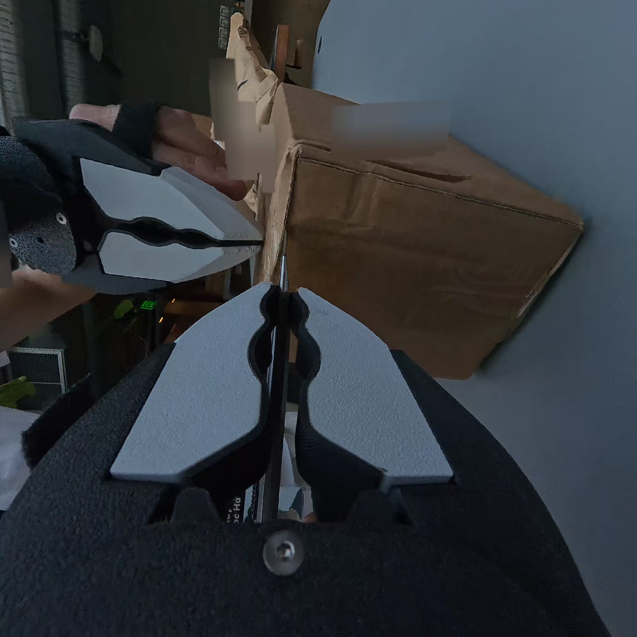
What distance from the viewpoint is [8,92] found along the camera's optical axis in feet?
7.415

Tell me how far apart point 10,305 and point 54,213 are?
0.287m

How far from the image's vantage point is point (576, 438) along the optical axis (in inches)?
6.38

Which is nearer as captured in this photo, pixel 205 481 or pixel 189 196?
pixel 205 481

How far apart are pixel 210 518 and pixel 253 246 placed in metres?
0.141

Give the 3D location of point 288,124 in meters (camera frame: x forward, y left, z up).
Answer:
(0.157, 0.015, 0.090)

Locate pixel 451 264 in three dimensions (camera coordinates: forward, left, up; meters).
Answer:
(0.162, -0.059, 0.025)

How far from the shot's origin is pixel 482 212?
0.148m

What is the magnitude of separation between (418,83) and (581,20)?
18.1cm

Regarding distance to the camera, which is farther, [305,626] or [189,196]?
[189,196]

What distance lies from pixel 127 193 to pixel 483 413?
23.4 centimetres

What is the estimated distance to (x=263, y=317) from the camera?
104 millimetres

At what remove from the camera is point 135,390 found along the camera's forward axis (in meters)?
0.075

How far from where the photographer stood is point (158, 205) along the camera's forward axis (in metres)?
0.161

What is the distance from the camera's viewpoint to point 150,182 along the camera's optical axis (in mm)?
155

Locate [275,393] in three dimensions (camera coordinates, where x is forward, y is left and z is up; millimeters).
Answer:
(129, 18, -28)

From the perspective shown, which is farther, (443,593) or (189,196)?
(189,196)

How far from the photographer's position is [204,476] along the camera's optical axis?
6.2 cm

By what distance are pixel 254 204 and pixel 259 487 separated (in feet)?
0.595

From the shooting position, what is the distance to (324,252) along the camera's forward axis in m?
0.150

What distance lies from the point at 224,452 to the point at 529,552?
0.052 metres
